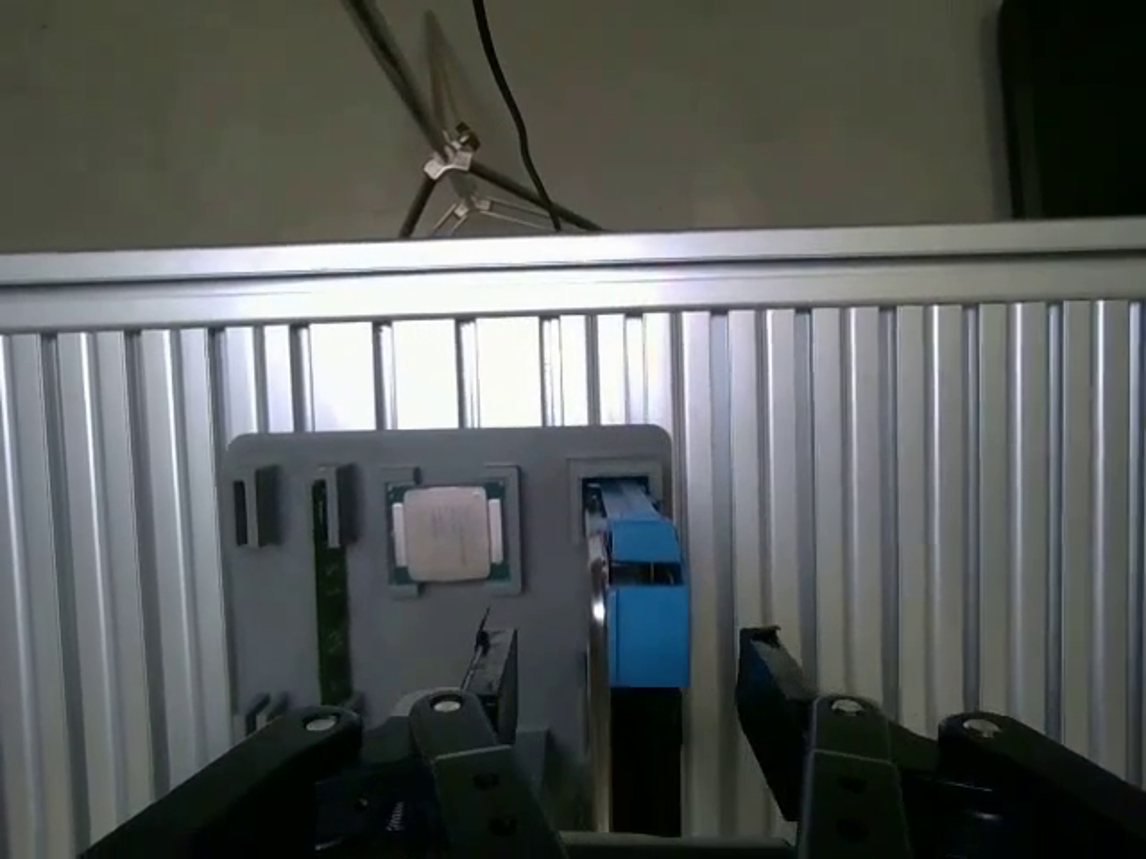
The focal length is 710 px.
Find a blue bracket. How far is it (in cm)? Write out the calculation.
Location: (647, 600)
Edge pixels: (609, 587), (686, 580)
Size in pixels = √((686 - 609)² + (587 - 580)²) = 77 px
True size ≈ 2.1 cm
Depth = focal length × true size / size in pixels = 710 × 2.1 / 77 = 19.4 cm
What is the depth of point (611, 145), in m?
1.11
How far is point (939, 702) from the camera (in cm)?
33.7
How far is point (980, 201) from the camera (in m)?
1.10
